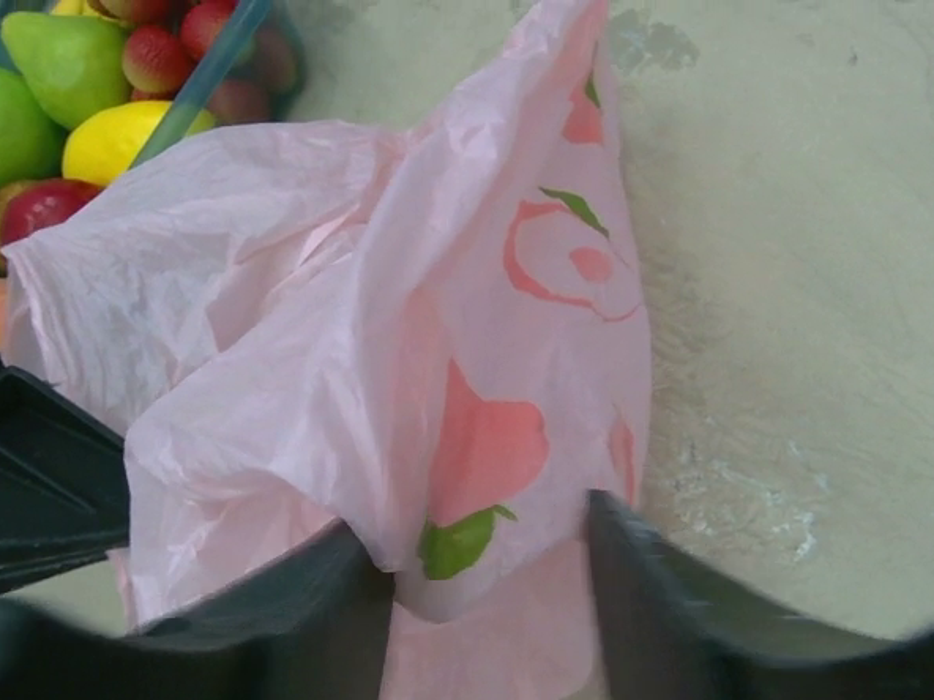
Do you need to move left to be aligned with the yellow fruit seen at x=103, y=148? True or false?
true
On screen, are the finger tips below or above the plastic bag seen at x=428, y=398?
Below.
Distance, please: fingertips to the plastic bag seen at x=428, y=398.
Roughly 3.0 cm.
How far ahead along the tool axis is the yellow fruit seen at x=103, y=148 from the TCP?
Approx. 29.5 cm.
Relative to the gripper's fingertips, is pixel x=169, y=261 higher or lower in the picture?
Higher.
